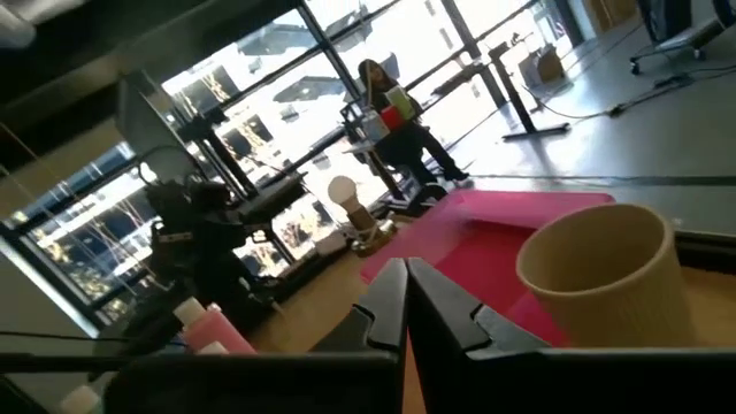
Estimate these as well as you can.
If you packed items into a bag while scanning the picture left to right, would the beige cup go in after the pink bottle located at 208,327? yes
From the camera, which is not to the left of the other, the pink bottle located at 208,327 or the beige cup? the beige cup
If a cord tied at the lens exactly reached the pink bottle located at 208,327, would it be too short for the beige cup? no
